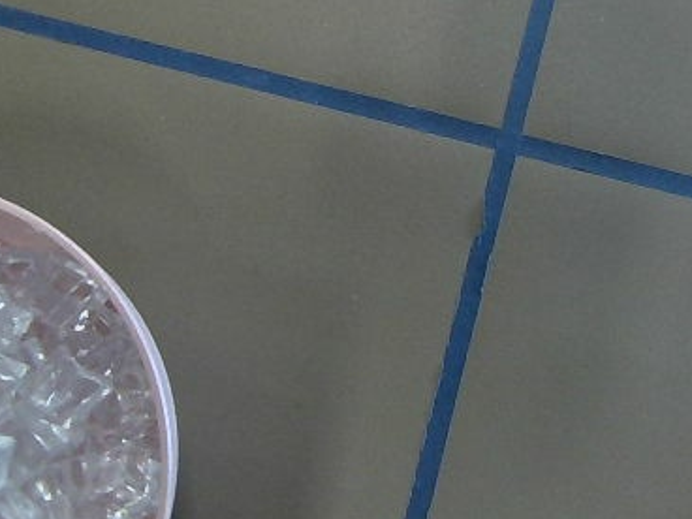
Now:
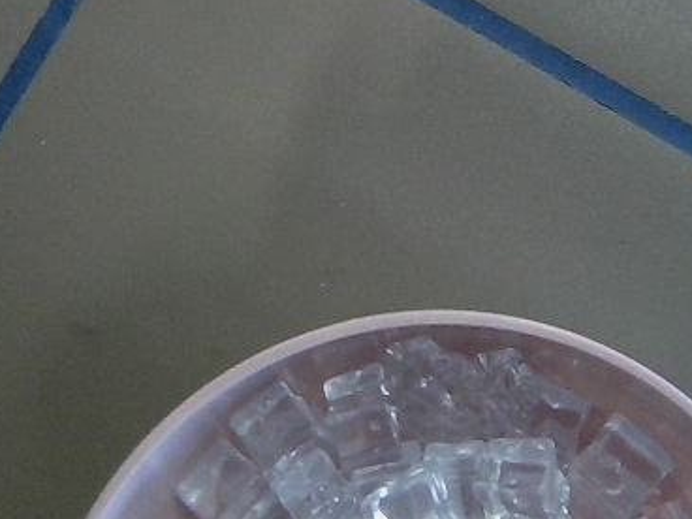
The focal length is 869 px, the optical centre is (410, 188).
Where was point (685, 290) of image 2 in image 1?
[154, 163]
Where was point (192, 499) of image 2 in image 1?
out of view
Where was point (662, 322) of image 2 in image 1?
[142, 192]
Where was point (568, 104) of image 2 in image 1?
[32, 48]
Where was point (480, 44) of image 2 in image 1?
out of view
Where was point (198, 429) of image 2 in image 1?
out of view
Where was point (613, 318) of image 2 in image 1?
[104, 199]
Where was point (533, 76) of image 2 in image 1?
[0, 35]
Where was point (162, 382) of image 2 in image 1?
out of view
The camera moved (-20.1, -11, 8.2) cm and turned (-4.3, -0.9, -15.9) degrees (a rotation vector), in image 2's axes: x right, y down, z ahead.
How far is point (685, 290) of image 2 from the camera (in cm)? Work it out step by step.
In image 1: (154, 163)
Lens distortion: small
Corrected for the turn = (154, 163) rotated by (4.3, 0.9, 15.9) degrees = (192, 31)
Disparity in x = 192 - 685 = -493 px
Pixels from centre = 192 - 410 = -218 px
Depth = (focal length * move right - pixels from centre * move ahead) / disparity = (869 * (-20.1) - (-218) * 8.2) / (-493) = (-17466.9 - (-1787.6)) / (-493) = -15679.3 / (-493) = 31.8 cm
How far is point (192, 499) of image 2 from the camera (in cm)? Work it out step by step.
In image 1: out of view, so can't triangulate
Estimated depth ~ 26.7 cm
